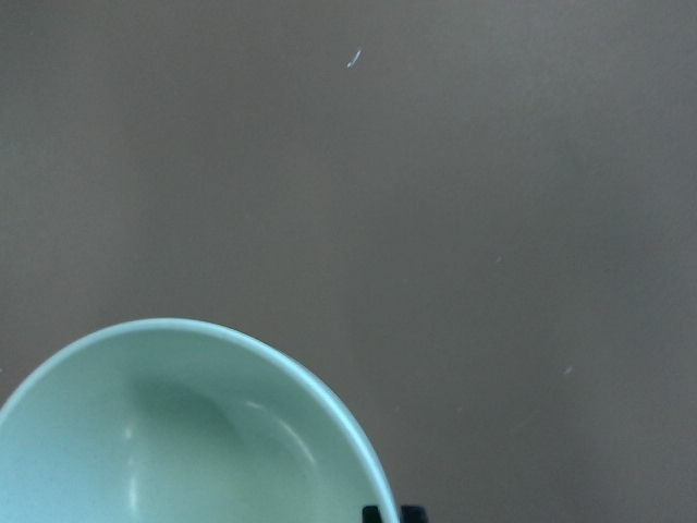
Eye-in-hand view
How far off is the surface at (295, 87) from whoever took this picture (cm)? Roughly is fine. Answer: 27 cm.
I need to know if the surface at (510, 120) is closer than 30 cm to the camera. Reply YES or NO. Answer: YES.
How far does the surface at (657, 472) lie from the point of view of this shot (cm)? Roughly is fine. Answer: 20 cm.
